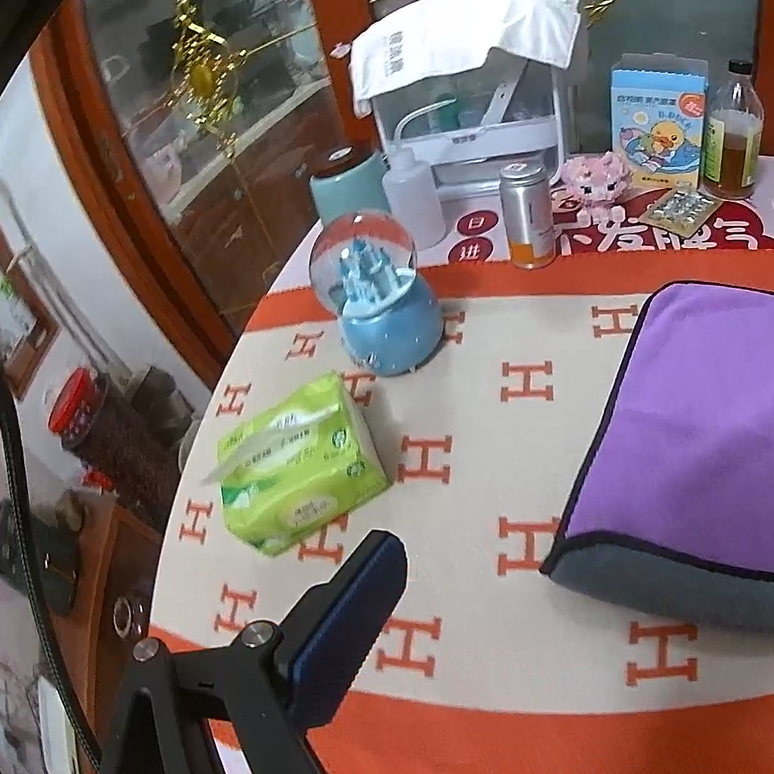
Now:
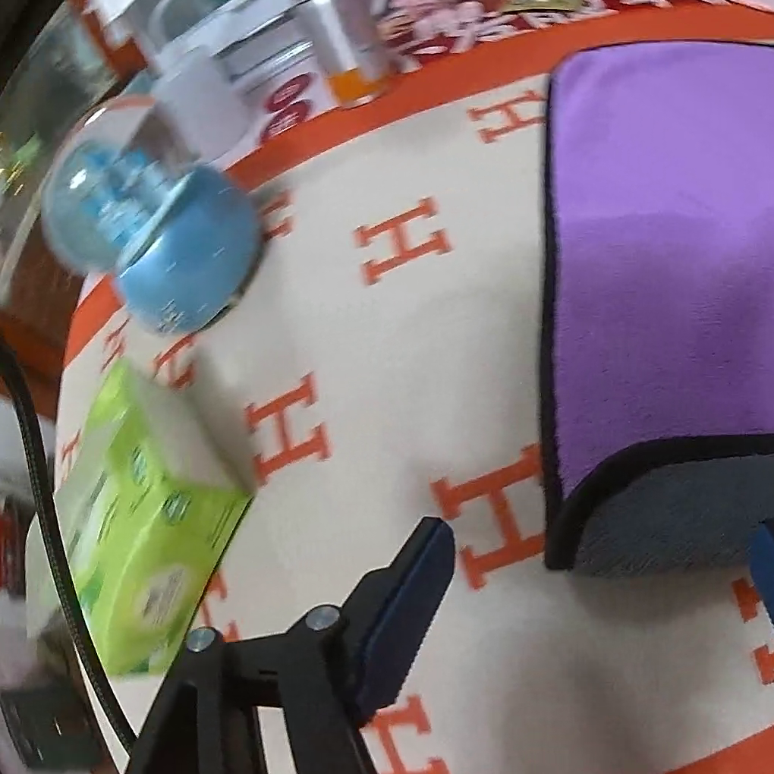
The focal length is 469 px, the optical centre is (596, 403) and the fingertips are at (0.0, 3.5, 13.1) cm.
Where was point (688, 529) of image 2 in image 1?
[610, 582]
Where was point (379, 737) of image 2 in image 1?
[404, 634]
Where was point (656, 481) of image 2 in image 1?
[598, 550]
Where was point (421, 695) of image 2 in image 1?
[442, 619]
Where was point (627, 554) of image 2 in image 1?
[577, 583]
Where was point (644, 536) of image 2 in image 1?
[586, 577]
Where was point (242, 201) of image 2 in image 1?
[435, 307]
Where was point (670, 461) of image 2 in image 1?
[608, 542]
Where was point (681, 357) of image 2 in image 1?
[645, 498]
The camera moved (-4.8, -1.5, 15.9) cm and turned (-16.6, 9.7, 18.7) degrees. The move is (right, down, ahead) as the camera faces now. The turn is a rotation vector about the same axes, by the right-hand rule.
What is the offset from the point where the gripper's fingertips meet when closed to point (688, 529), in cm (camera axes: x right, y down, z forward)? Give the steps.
Same point in image 1: (610, 582)
Lens distortion: small
Without the rotation = (610, 582) rotated by (16.6, -9.7, -18.7) degrees = (565, 440)
Parallax in x = 565 - 688 = -123 px
Pixels from centre = 565 - 596 = -31 px
Depth = (focal length * move right - pixels from centre * move ahead) / parallax = (469 * (-4.8) - (-31) * 15.9) / (-123) = (-2251.2 - (-492.9)) / (-123) = -1758.3 / (-123) = 14.3 cm
Right of the camera: about 2.9 cm
Down from the camera: about 4.0 cm
Offset = (right, down, depth) - fingertips = (2.9, 4.0, 14.3) - (0.0, 3.5, 13.1) = (2.9, 0.5, 1.2) cm
Between the fingers? maybe
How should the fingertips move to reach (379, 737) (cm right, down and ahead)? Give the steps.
Same point in image 1: (404, 634)
Lens distortion: too large to triangulate
Depth by eye: about 14.1 cm
Right of the camera: about -8.9 cm
Down from the camera: about 13.8 cm
Offset = (right, down, depth) - fingertips = (-8.9, 13.8, 14.1) - (0.0, 3.5, 13.1) = (-8.9, 10.3, 1.0) cm
Between the fingers? no
